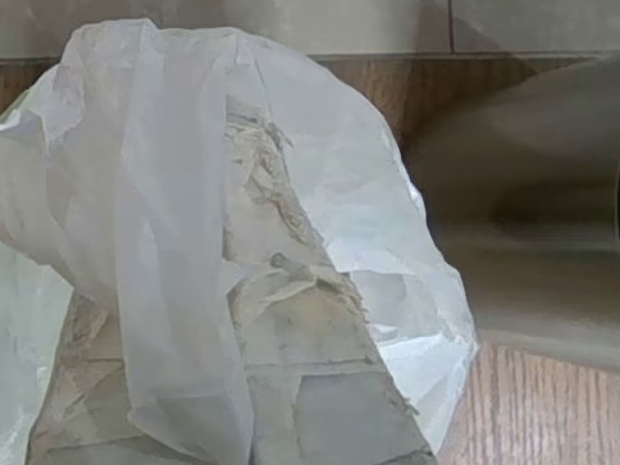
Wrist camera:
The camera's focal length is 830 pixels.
<question>Please report how much more distance separates the camera from the spot at (390, 64) than from the spot at (532, 188). In centimetres, please.</question>
<answer>Around 20.5 cm deeper.</answer>
<question>In this picture, how far from the camera is the spot at (481, 213)? In centimetres, please.</question>
<answer>Roughly 62.0 cm.</answer>
<question>Need depth of the spot at (329, 30) from the camera. In centimetres, please.</question>
<answer>Estimated at 74.4 cm.</answer>
<question>Estimate the distance between the camera and the spot at (464, 76). In centimetres, please.</question>
<answer>That's 77.3 cm.</answer>
<question>Are the camera and the spot at (486, 259) more than 40 cm apart? Yes or no?</question>
<answer>yes</answer>
<question>What distance separates the spot at (588, 388) from the camera? In centimetres, please.</question>
<answer>It's 79.7 cm away.</answer>
<question>What's the distance between the spot at (481, 213) and the spot at (329, 30)? In centimetres, please.</question>
<answer>Just about 23.0 cm.</answer>
